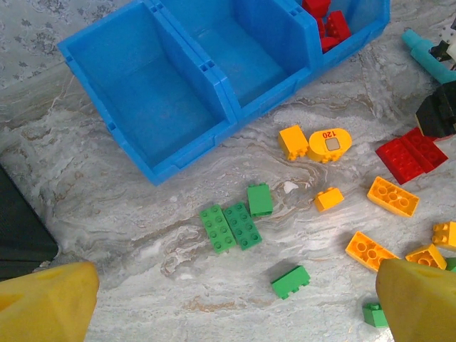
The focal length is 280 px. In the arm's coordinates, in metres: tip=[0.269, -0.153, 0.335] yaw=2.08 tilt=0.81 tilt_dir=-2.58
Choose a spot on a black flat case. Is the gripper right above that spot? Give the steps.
Black flat case: pixel (21, 228)
Spot straight below the gripper: (249, 278)
Error right in the picture ≈ -0.295 m
Error up in the picture ≈ 0.060 m
Picture right, in the arm's axes = (cos(yaw), sin(yaw)) = (cos(2.08), sin(2.08)) = (-0.487, 0.873)
Picture up, in the arm's axes = (-sin(yaw), cos(yaw)) = (-0.873, -0.487)
Move = error right * picture right + error up * picture up = -0.295 * (-0.487, 0.873) + 0.060 * (-0.873, -0.487) = (0.091, -0.287) m
Goal = tip + move = (0.269, -0.153) + (0.091, -0.287) = (0.360, -0.440) m
Length of the move = sqrt(0.091^2 + (-0.287)^2) = 0.301 m
Lined up (within 0.02 m)? 0.301 >= 0.02, so no
